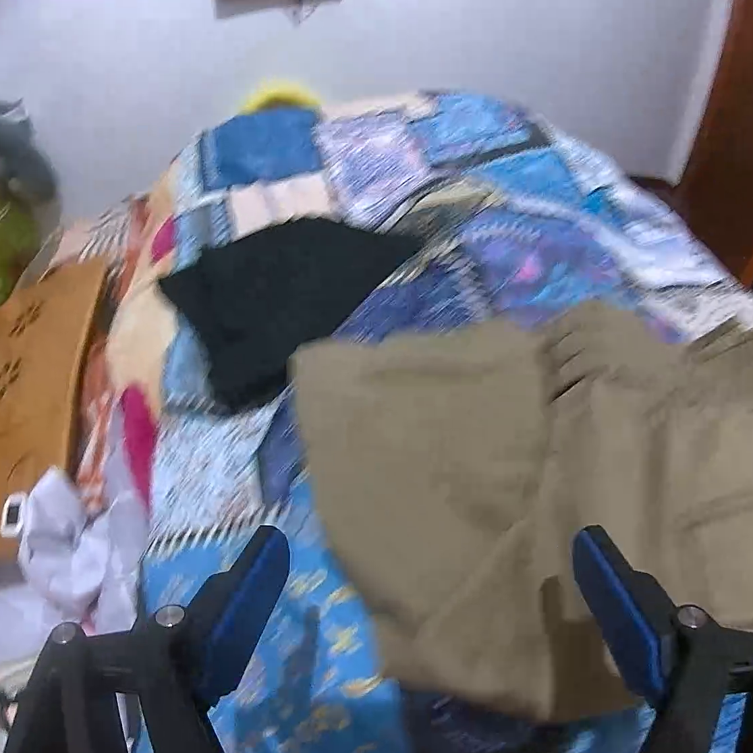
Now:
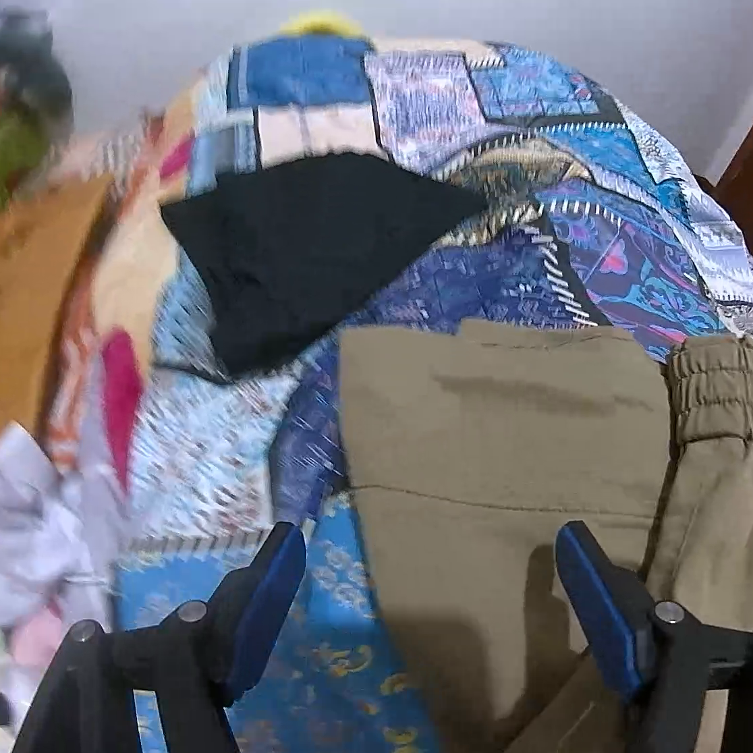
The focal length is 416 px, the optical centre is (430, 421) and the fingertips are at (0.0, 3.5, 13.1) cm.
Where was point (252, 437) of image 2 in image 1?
[246, 449]
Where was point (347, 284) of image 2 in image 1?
[310, 327]
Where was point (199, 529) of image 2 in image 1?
[206, 522]
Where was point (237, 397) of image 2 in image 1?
[234, 425]
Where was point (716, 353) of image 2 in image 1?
[577, 319]
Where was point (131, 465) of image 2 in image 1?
[151, 489]
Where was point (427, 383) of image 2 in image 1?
[358, 387]
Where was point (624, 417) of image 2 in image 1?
[509, 389]
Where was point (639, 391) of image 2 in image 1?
[519, 365]
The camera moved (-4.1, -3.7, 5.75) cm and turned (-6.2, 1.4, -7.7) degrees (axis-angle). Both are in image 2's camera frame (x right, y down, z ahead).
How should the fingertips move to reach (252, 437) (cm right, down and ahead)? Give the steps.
Same point in image 1: (246, 449)
Lens distortion: small
Corrected for the turn = (246, 449) rotated by (6.2, -1.4, 7.7) degrees = (234, 378)
Disparity in y = 378 - 437 = -59 px
Pixels from centre = 378 - 421 = -43 px
Depth = (focal length * move down - pixels from centre * move ahead) / disparity = (416 * (-3.7) - (-43) * 5.75) / (-59) = (-1539.2 - (-247.25)) / (-59) = -1291.95 / (-59) = 21.9 cm
Right of the camera: about -10.1 cm
Down from the camera: about 0.9 cm
From the fingertips = (right, down, depth) - fingertips = (-10.1, 0.9, 21.9) - (0.0, 3.5, 13.1) = (-10.1, -2.6, 8.8) cm
Between the fingers? no
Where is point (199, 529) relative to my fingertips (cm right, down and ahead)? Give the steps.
Same point in image 1: (206, 522)
Lens distortion: significant, but it mostly cancels in the depth
Corrected for the turn = (206, 522) rotated by (6.2, -1.4, 7.7) degrees = (188, 445)
Disparity in y = 445 - 529 = -84 px
Pixels from centre = 445 - 421 = 24 px
Depth = (focal length * move down - pixels from centre * move ahead) / disparity = (416 * (-3.7) - 24 * 5.75) / (-84) = (-1539.2 - 138) / (-84) = -1677.2 / (-84) = 20.0 cm
Right of the camera: about -12.9 cm
Down from the camera: about 6.0 cm
From the fingertips = (right, down, depth) - fingertips = (-12.9, 6.0, 20.0) - (0.0, 3.5, 13.1) = (-12.9, 2.5, 6.9) cm
Between the fingers? no
